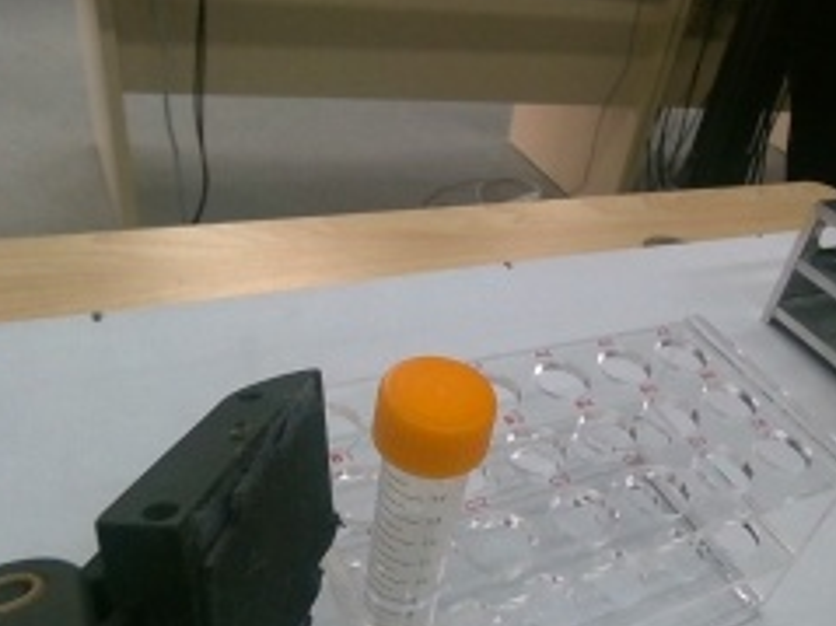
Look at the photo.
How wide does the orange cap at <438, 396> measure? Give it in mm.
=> about 20 mm
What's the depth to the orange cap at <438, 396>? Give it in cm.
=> about 13.0 cm
